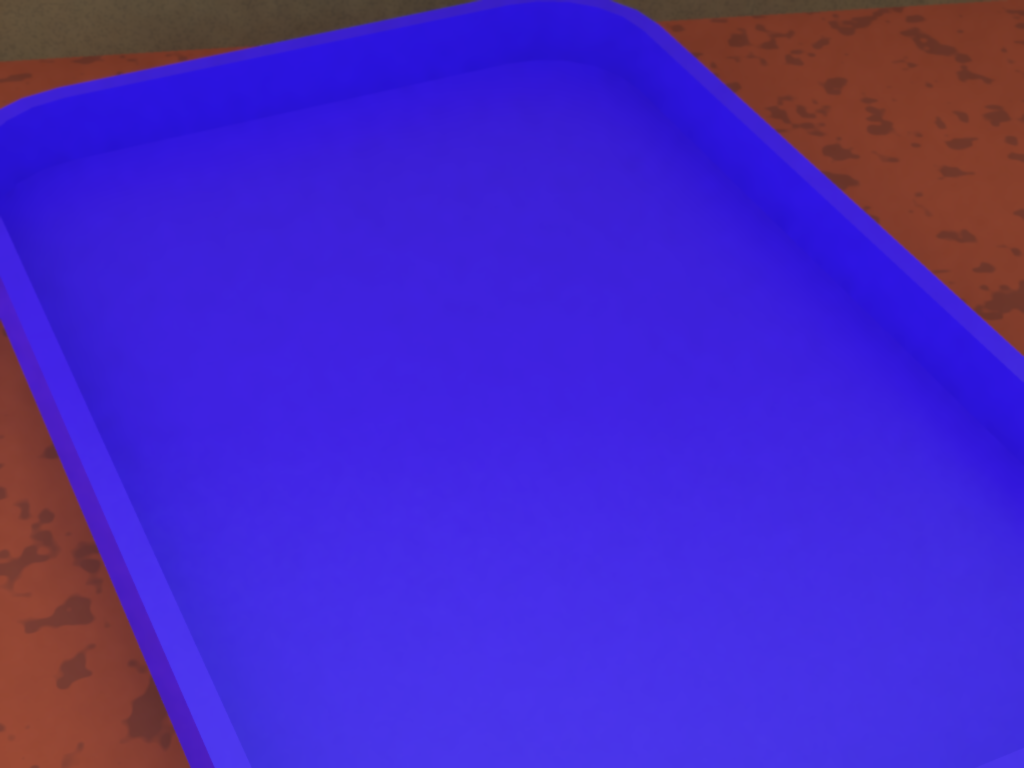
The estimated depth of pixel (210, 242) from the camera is 34.1 cm.
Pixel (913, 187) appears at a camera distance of 36.6 cm.
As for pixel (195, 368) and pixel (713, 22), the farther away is pixel (713, 22).
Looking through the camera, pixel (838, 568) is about 27.7 cm away.
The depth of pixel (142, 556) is 25.7 cm.
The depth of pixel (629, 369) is 31.4 cm.
